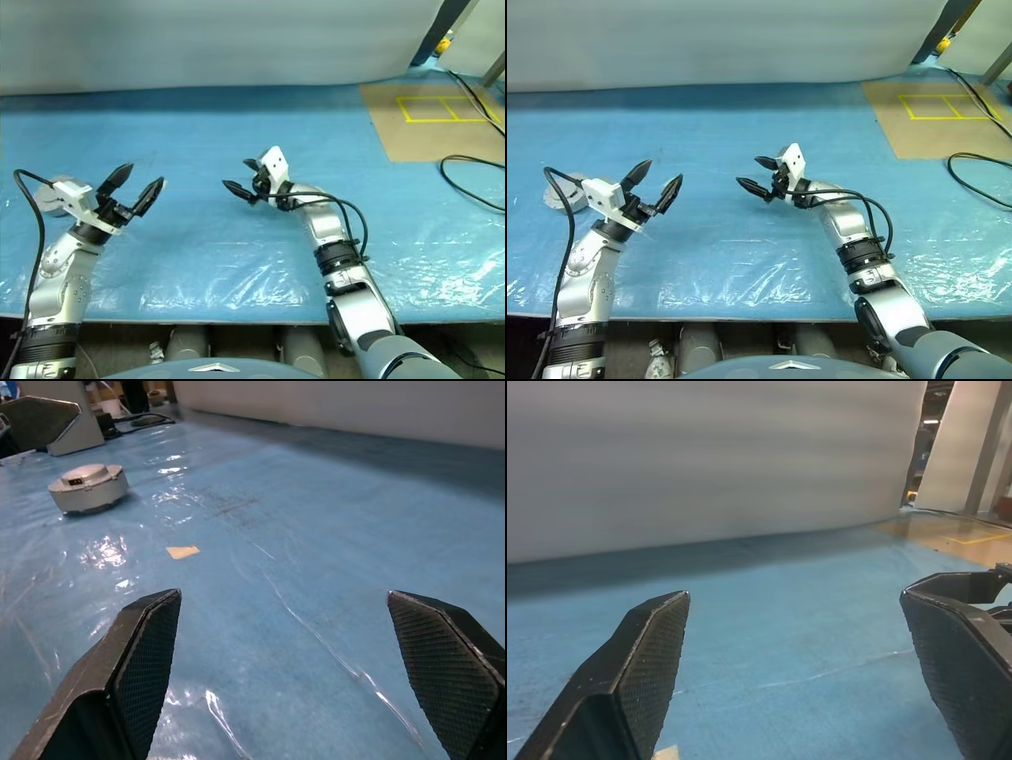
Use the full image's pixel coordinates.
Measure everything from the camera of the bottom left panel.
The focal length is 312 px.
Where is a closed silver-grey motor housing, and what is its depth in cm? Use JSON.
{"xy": [87, 488], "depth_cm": 37.1}
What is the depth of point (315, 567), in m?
0.243
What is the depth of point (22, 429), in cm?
18.5
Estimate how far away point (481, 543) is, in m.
0.243
